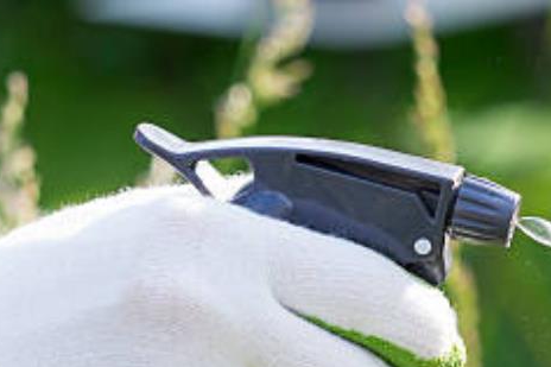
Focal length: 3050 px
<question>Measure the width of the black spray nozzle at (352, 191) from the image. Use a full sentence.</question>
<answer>A grasp on the black spray nozzle at (352, 191) requires a jaw opening of about 1.0 inches.</answer>
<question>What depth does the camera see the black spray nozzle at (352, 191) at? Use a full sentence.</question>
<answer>In this image, the depth of the black spray nozzle at (352, 191) is roughly 33.8 inches.</answer>
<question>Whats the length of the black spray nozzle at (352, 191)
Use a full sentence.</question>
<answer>From one end to the other, the black spray nozzle at (352, 191) is roughly 4.3 inches.</answer>
